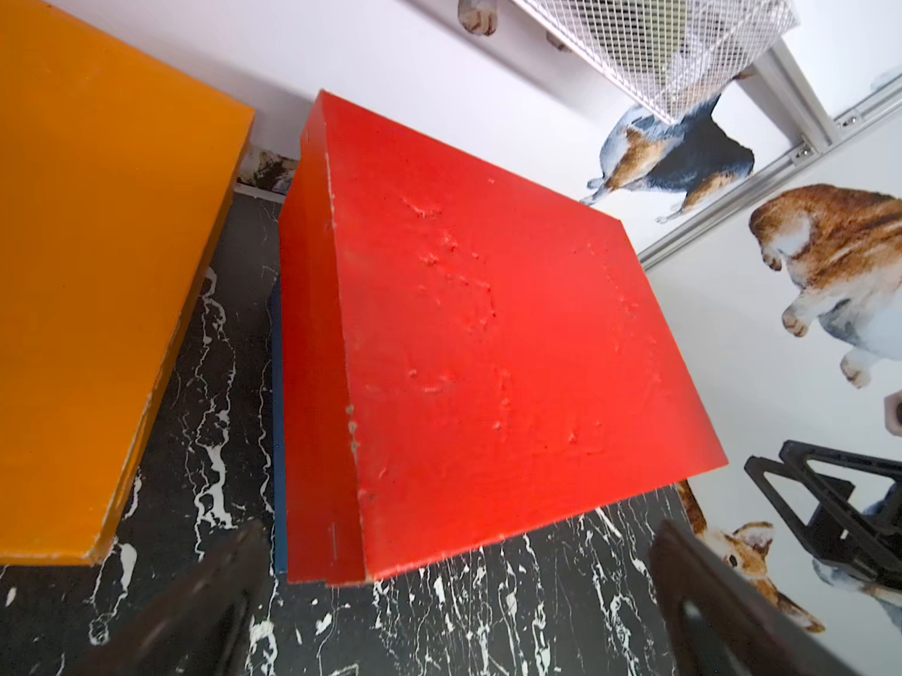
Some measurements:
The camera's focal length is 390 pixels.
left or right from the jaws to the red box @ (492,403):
right
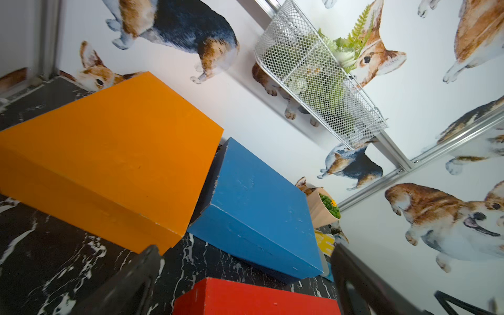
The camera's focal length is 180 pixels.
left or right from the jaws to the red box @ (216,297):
left
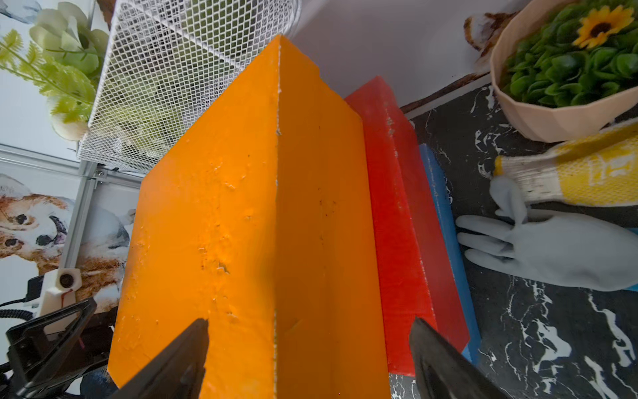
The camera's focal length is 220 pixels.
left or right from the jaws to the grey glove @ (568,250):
right
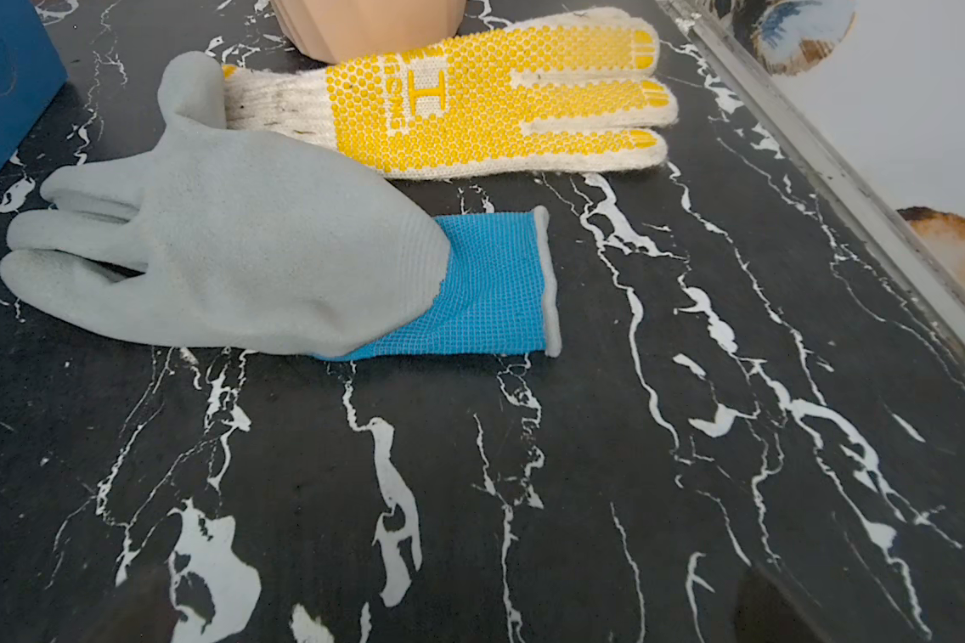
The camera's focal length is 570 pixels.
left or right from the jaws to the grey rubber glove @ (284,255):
left
